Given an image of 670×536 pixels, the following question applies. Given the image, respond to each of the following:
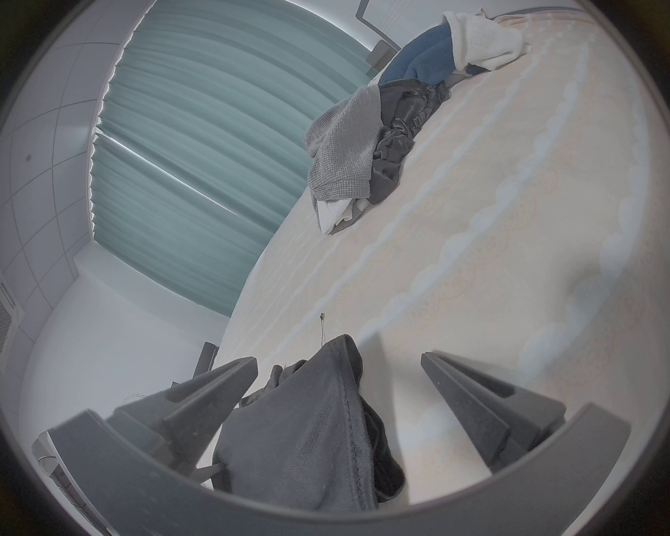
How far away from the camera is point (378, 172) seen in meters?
0.196

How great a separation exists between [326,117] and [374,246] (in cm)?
22.7

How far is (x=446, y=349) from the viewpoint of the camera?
0.273 feet

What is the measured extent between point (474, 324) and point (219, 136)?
5.703 ft

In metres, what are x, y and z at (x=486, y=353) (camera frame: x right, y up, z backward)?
(0.072, -0.040, -0.065)

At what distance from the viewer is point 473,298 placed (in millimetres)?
83

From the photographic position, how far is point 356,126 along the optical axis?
0.207 m

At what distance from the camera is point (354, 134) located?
20.9cm

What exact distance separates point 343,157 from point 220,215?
1.708 meters

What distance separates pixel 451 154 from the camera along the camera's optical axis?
14.3 centimetres

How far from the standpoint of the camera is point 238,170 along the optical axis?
126.1cm

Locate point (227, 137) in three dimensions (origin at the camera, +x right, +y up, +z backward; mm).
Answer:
(-826, 1017, -1081)

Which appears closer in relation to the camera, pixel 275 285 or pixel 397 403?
pixel 397 403

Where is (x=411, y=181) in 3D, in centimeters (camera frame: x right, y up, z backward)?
(8.6, 9.7, -18.2)

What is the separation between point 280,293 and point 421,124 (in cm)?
41.5

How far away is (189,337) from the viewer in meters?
1.913

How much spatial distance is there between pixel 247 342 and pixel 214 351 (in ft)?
7.349

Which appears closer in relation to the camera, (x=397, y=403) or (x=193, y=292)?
(x=397, y=403)

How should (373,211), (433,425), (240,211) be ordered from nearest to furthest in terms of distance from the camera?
(433,425) < (373,211) < (240,211)

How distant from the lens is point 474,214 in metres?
0.102

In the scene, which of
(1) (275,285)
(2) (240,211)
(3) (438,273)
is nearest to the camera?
(3) (438,273)

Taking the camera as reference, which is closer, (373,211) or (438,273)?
(438,273)

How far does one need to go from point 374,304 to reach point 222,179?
169.4 cm
